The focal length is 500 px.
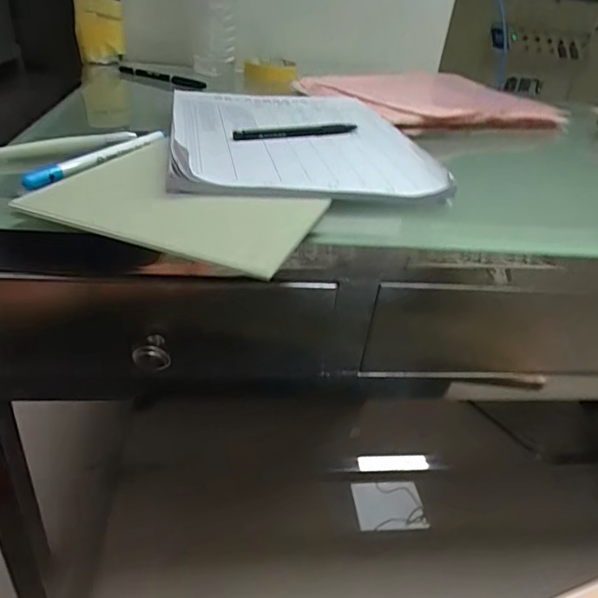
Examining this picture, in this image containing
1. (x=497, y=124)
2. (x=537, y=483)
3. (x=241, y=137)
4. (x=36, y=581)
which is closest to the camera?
(x=241, y=137)

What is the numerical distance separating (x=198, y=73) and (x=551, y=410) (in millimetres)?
964

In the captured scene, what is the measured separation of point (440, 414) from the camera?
112.1cm

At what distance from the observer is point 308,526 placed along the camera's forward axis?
0.983m

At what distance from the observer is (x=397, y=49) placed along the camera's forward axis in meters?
1.092

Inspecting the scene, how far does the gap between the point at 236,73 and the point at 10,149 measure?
505 millimetres

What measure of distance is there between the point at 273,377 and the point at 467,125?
1.315 ft

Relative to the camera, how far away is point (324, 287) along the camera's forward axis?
35.8cm

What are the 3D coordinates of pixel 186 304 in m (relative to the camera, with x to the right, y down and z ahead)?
(-0.081, 0.004, 0.359)

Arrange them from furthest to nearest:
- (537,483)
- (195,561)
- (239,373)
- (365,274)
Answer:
1. (537,483)
2. (195,561)
3. (239,373)
4. (365,274)

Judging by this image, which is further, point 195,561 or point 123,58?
point 195,561

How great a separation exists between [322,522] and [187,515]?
0.888 ft

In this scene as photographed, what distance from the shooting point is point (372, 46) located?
104.0cm

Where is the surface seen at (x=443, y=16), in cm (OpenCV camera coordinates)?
(31.1, -60.8, 107.4)

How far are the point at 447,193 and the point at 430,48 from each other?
0.930m

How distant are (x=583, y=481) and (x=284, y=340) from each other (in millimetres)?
952

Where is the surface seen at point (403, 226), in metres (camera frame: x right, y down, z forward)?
(0.081, -0.057, 0.391)

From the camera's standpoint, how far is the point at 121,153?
1.311 ft

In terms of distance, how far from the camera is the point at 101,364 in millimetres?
378

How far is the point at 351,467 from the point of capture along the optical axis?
1019 mm

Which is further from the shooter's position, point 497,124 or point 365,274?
point 497,124

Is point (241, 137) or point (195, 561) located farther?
point (195, 561)

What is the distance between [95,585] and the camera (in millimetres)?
773
